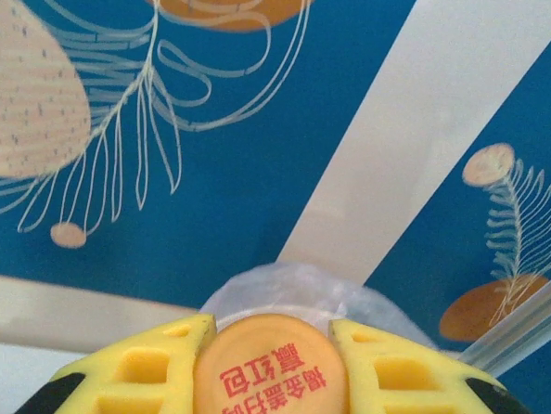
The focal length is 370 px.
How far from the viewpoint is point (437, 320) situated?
0.54m

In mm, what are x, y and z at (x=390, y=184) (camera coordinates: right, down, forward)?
(117, -23, 376)

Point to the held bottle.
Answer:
(270, 371)

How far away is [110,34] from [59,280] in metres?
0.30

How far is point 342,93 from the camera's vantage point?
312 mm

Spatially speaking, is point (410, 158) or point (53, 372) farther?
point (53, 372)

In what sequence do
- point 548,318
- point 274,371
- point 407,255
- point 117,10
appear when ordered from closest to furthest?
point 274,371, point 117,10, point 407,255, point 548,318

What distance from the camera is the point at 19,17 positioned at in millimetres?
255

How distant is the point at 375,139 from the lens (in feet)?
1.12

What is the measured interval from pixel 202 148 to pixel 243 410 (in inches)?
11.44

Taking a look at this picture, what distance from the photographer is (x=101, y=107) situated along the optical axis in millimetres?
301

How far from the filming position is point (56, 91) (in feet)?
0.95

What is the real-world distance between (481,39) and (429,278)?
29.1cm

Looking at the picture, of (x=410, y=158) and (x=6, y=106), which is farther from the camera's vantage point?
(x=410, y=158)

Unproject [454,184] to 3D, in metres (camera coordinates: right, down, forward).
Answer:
(0.187, -0.024, 0.383)

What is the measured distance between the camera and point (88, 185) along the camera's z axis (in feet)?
1.14

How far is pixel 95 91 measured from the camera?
0.959 ft

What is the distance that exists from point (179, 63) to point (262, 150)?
104mm
